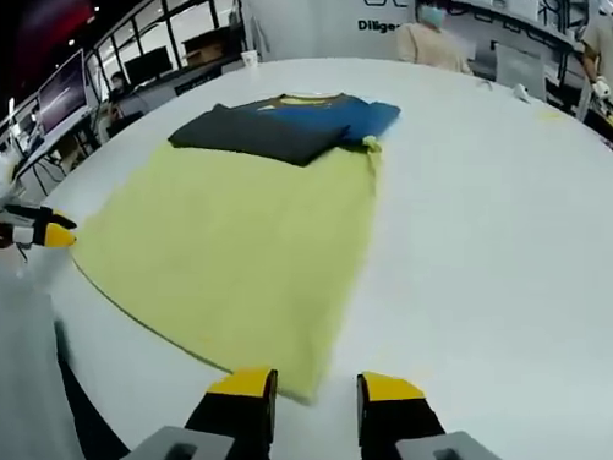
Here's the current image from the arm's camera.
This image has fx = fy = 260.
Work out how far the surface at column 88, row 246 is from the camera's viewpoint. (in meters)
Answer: 0.234m
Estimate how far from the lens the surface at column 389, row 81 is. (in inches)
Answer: 21.3in
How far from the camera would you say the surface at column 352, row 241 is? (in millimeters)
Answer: 187mm
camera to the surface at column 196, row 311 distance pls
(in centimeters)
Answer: 15.9cm
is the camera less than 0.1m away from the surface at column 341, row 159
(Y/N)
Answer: N
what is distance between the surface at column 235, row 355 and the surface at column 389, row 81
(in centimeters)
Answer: 64.9cm
